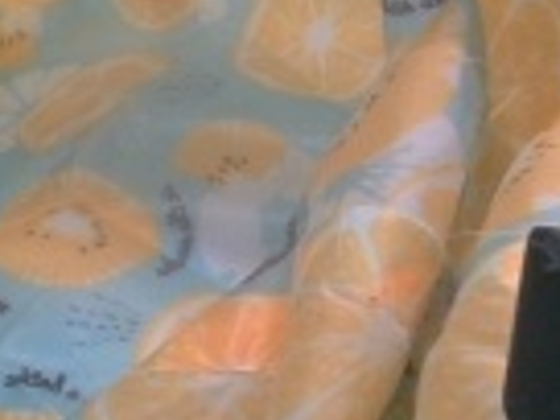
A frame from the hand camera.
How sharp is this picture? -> The picture is blurry, with soft edges and little fine detail.
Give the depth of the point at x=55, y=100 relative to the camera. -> 0.221 meters
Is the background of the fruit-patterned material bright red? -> No, it's pale blue.
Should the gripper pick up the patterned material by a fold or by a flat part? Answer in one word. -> Fold
